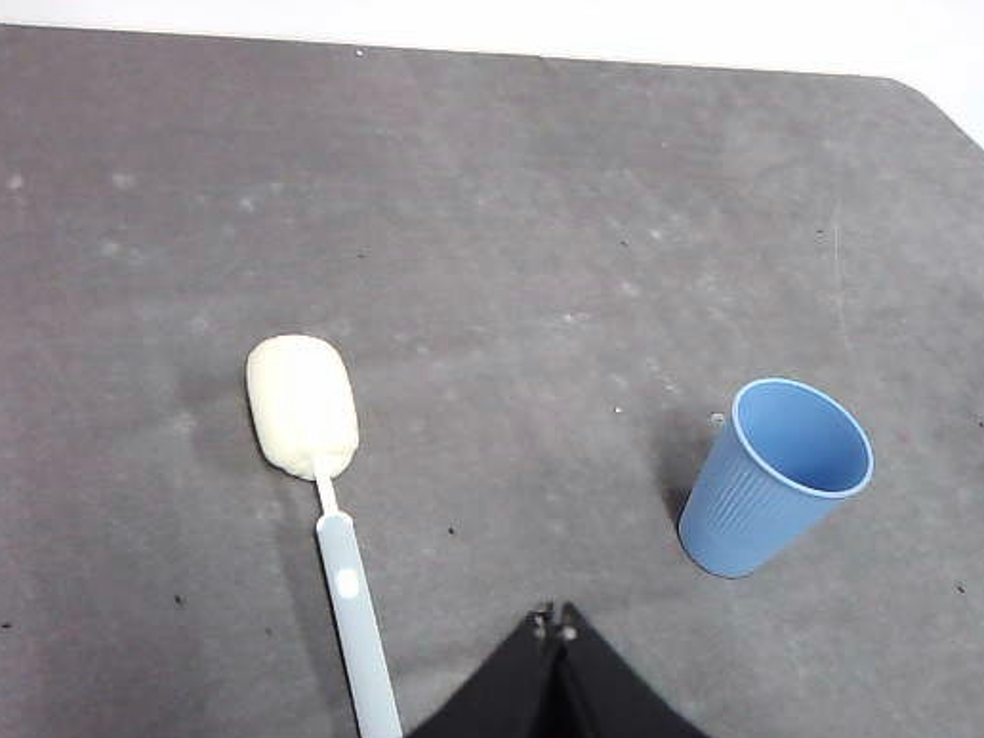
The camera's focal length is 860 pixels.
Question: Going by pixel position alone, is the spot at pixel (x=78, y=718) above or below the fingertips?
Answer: below

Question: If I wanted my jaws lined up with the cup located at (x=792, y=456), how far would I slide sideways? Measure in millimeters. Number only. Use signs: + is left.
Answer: -141

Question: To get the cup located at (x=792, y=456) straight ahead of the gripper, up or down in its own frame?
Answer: down

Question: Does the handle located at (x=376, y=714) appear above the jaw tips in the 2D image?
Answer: no

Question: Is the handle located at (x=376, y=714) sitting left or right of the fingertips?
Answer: left

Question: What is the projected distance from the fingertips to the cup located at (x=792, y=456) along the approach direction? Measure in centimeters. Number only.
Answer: 36.6

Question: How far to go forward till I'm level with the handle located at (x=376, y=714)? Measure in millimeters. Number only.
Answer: 224

